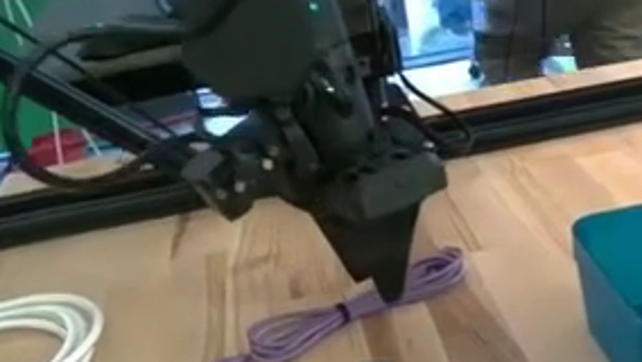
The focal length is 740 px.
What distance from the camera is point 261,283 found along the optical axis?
1.819ft

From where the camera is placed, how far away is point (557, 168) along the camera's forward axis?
639mm

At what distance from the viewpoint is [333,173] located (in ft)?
1.330

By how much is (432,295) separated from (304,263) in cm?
11.7

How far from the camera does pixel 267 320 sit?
1.622ft

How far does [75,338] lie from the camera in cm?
50.9

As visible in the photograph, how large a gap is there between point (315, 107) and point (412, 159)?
0.197 ft

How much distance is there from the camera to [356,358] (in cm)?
44.8

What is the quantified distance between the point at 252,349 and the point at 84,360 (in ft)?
0.349

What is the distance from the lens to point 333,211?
38.6 centimetres

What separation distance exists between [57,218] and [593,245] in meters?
0.476

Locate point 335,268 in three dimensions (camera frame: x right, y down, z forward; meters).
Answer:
(0.012, 0.065, 0.554)

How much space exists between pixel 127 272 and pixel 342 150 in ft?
0.891

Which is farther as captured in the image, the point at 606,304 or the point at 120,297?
the point at 120,297

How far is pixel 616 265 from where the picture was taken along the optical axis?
0.421m

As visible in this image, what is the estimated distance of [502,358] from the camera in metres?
0.417

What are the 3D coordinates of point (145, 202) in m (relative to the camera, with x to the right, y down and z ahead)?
(-0.150, 0.022, 0.697)

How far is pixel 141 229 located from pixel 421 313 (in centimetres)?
30.0

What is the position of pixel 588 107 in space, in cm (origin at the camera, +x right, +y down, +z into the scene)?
(27.4, -7.7, 72.6)
